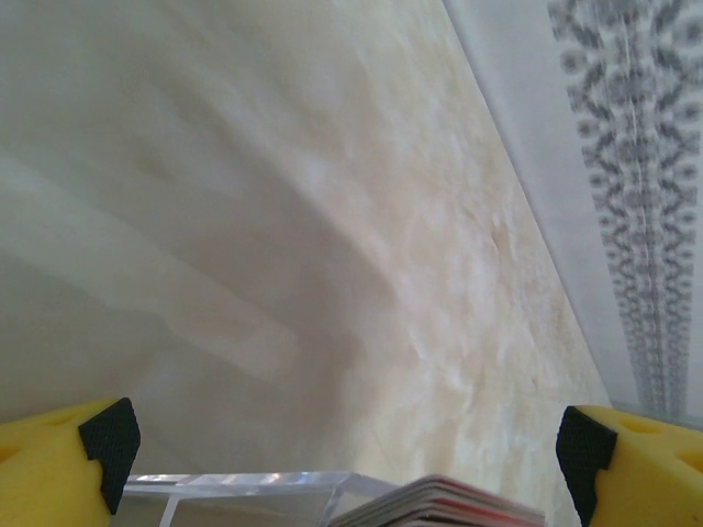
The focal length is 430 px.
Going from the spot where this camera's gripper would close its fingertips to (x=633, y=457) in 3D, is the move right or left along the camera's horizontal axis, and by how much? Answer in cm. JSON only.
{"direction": "right", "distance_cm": 4.7}

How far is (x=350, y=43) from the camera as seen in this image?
16.4 centimetres

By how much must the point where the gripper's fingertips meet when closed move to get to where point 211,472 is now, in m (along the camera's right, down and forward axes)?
(-0.039, 0.024, 0.029)

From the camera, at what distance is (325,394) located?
16.0 cm

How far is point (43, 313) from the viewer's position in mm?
89

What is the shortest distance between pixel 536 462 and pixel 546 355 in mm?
98

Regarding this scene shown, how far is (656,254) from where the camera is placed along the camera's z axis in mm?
408

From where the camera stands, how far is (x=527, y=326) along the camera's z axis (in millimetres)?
352

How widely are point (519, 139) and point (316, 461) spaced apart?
27.1 centimetres

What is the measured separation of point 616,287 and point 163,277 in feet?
1.686

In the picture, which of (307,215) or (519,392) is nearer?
(307,215)

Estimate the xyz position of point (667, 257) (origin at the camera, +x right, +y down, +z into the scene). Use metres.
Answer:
(0.308, -0.009, 0.407)

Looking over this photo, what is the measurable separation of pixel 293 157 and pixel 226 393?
0.253ft

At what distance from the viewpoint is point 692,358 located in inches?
23.05

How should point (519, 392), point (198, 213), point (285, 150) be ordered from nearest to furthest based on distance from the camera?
point (198, 213) → point (285, 150) → point (519, 392)

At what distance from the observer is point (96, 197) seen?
0.316ft

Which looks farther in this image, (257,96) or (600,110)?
(600,110)

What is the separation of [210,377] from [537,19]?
266 millimetres

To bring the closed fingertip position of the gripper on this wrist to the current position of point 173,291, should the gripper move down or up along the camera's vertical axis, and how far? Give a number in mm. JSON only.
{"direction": "up", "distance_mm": 28}

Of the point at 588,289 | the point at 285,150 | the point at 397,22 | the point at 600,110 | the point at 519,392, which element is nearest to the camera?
the point at 285,150

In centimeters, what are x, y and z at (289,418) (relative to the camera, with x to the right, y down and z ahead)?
(-1.9, 5.1, 14.6)

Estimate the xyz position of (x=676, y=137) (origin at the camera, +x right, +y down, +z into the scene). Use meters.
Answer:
(0.225, -0.088, 0.290)

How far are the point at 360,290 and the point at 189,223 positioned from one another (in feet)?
0.259

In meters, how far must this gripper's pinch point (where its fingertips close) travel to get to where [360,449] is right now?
0.094

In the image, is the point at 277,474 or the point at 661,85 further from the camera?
the point at 661,85

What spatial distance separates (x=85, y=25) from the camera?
3.67 inches

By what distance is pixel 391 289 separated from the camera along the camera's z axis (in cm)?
19.2
